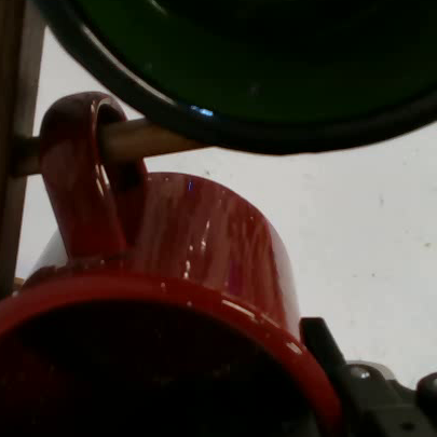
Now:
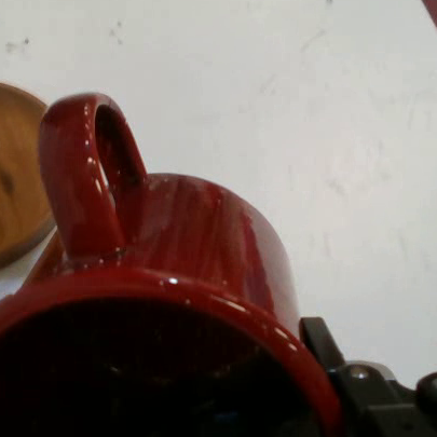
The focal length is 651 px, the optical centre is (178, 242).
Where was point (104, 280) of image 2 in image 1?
moved
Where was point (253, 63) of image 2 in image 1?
[384, 356]
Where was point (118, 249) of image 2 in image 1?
moved
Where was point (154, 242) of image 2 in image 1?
moved
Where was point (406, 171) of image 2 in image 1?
out of view
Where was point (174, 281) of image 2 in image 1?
moved
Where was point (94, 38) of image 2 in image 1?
hidden
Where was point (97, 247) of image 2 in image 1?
moved
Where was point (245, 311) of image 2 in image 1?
moved
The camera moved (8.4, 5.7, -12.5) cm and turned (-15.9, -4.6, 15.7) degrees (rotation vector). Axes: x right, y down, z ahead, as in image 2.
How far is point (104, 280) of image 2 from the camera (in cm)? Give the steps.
In image 1: it moved, so can't triangulate
Depth: about 12.0 cm
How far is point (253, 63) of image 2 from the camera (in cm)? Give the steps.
In image 1: (384, 356)
Lens distortion: small
Corrected for the turn = (384, 356) rotated by (15.9, 4.6, -15.7) degrees = (442, 107)
Disparity in x = 442 - 253 = 189 px
Pixels from centre = 442 - 178 = 264 px
Depth = (focal length * move right - pixels from centre * move ahead) / disparity = (651 * 8.4 - 264 * (-12.5)) / 189 = (5468.4 - (-3300)) / 189 = 8768.4 / 189 = 46.4 cm
